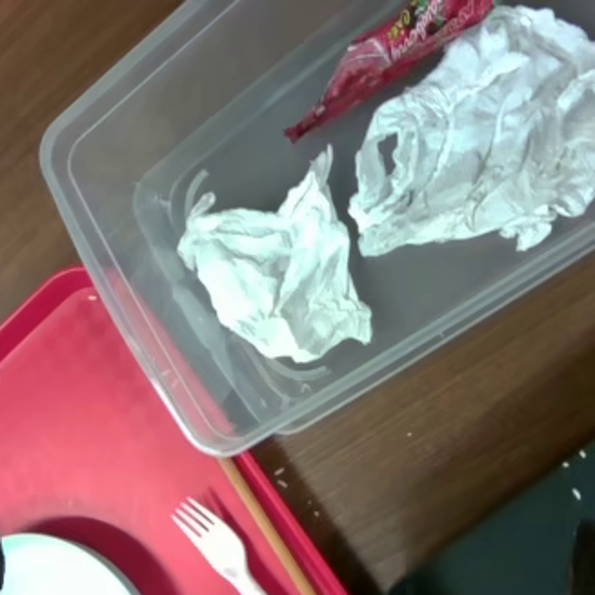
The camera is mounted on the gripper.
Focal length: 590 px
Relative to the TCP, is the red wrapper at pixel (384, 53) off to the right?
Yes.
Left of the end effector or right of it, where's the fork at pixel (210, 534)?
Left.
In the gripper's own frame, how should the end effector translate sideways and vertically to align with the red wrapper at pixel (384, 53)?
5 centimetres to the right, 7 centimetres up.
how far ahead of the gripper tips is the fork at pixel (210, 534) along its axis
20 centimetres.
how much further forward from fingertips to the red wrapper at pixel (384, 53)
28 centimetres.
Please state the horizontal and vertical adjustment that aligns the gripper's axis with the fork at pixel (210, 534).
5 centimetres to the left, 20 centimetres down.
